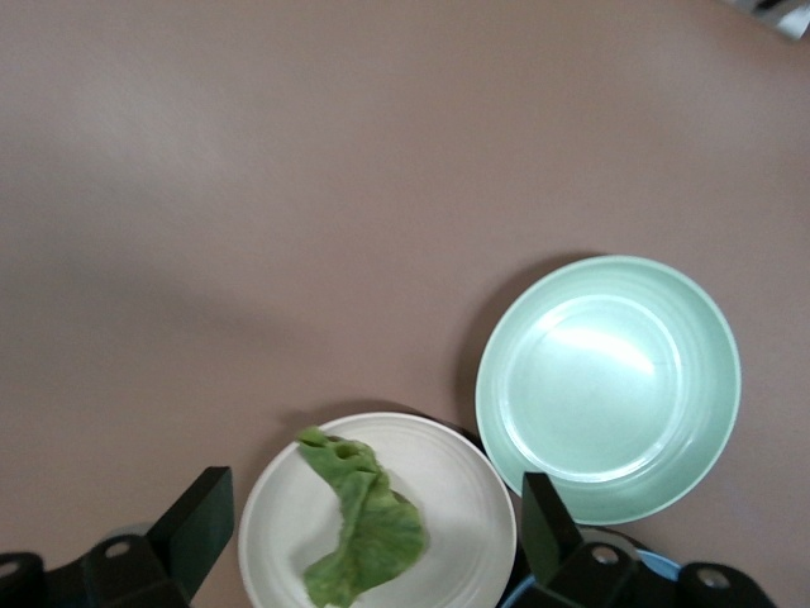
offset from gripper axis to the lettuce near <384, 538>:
8 millimeters left, 118 millimeters down
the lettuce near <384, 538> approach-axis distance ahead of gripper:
176 millimeters
